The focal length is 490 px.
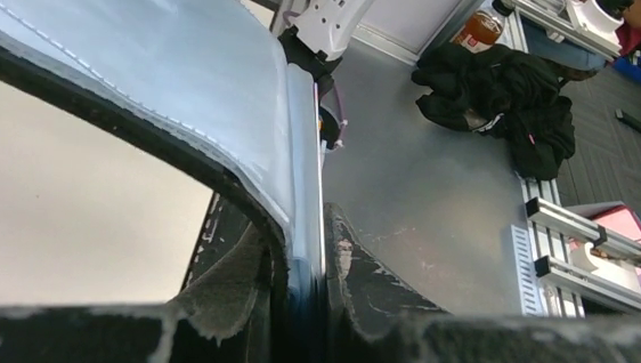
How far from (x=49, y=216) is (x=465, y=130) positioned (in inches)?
26.31

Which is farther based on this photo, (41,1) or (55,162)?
(55,162)

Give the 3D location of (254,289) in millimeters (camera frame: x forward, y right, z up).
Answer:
(83, -11, -18)

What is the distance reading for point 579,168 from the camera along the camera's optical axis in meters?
2.67

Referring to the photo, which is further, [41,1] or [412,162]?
[412,162]

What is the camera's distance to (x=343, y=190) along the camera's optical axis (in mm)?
695

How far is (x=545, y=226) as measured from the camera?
0.85 meters

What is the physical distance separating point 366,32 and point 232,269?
878 mm

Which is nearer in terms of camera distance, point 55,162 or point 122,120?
point 122,120

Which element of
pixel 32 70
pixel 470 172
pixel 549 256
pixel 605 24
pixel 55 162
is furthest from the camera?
pixel 605 24

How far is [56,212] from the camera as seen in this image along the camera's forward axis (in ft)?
1.66

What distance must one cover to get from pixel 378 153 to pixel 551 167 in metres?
0.35

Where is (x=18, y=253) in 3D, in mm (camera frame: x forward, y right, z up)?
(469, -291, -69)

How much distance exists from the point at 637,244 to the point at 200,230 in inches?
31.07

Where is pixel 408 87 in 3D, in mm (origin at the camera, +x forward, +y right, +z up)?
(894, 160, 172)

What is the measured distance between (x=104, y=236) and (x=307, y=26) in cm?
32.7

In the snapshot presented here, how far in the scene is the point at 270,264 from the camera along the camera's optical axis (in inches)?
3.72

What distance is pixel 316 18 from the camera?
568 mm

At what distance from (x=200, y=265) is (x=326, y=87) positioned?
0.26 meters

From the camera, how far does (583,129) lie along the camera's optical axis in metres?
2.93

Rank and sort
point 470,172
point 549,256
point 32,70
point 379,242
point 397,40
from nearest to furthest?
point 32,70
point 379,242
point 549,256
point 470,172
point 397,40

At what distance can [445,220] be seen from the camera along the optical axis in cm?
75.0

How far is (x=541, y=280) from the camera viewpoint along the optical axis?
0.77m
